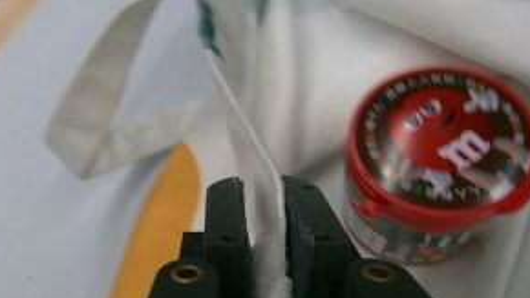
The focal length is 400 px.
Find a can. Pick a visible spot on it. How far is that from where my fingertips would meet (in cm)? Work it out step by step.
Where the fingertips would meet: at (253, 214), depth ≈ 11.4 cm
Can: at (443, 149), depth ≈ 13.9 cm
Forward = object depth − fingertip depth = 13.9 − 11.4 = 2.5 cm
Right of the fingertips ≈ 6.9 cm
Down from the fingertips ≈ -2.1 cm
Straight-line distance = √(forward² + right² + down²) = √(2.5² + 6.9² + (-2.1)²) = 7.6 cm
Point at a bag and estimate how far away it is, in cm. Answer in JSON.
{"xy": [311, 33], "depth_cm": 21.5}
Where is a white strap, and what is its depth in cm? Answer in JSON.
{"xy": [123, 143], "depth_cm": 25.9}
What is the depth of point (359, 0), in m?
0.209
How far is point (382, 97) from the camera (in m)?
0.155
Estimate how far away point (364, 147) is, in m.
0.149
